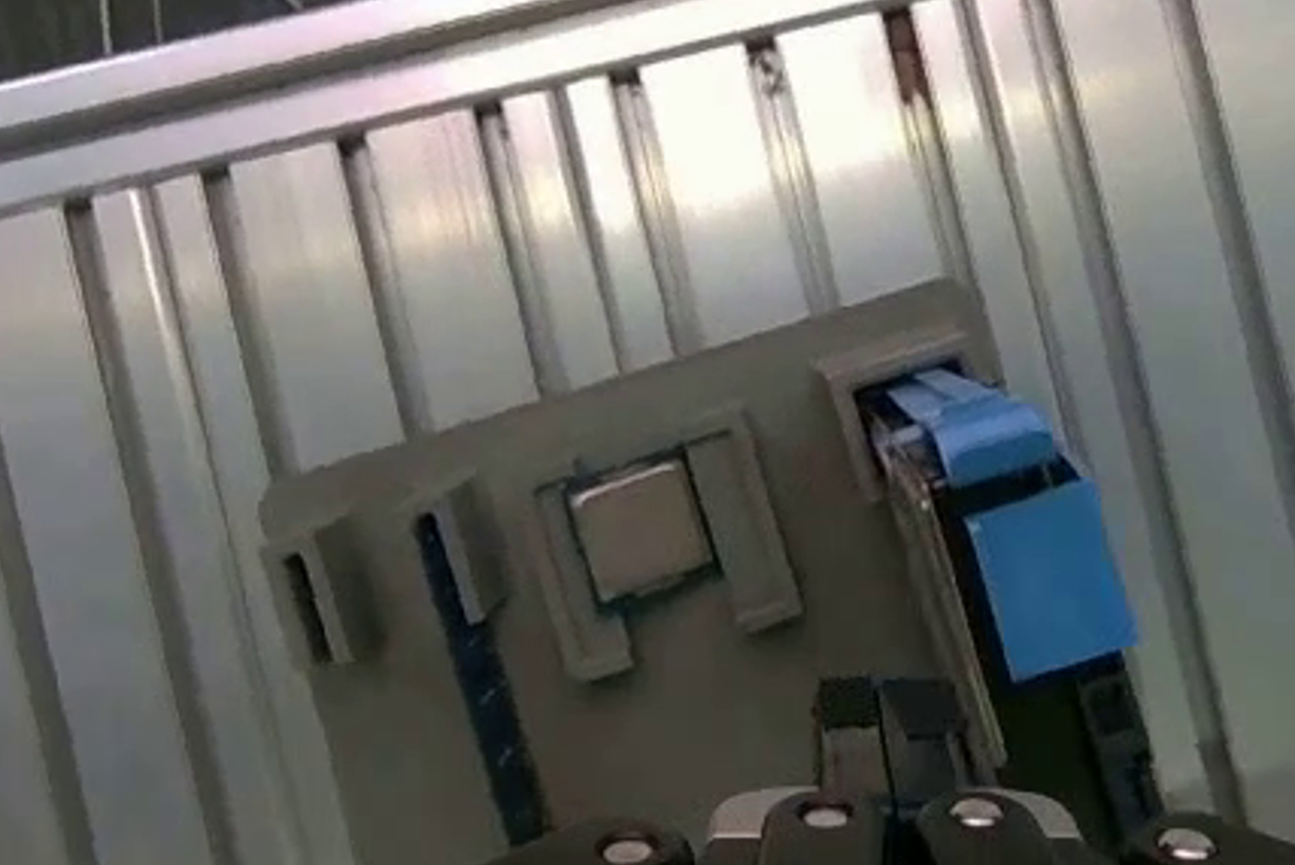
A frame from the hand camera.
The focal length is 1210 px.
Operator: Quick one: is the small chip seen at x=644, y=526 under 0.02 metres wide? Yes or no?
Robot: no
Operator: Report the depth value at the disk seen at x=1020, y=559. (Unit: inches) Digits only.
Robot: 7.2
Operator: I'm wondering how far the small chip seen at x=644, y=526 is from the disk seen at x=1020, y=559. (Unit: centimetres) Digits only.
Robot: 16.0
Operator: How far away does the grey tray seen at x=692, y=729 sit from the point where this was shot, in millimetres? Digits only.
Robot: 329
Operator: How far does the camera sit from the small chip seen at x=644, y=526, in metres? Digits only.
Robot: 0.322
